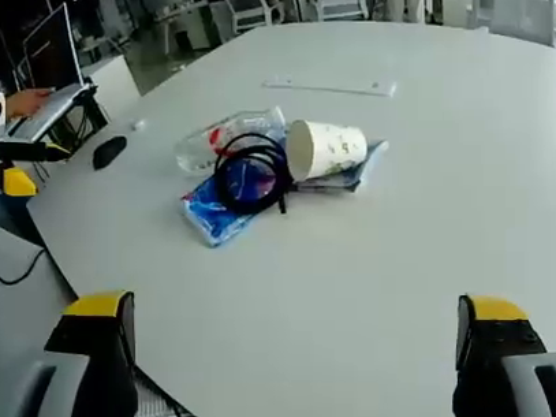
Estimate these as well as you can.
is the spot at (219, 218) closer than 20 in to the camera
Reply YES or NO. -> YES
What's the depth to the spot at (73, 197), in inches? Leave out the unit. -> 19.9
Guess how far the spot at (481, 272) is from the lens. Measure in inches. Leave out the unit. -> 9.3
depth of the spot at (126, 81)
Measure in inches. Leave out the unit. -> 72.9
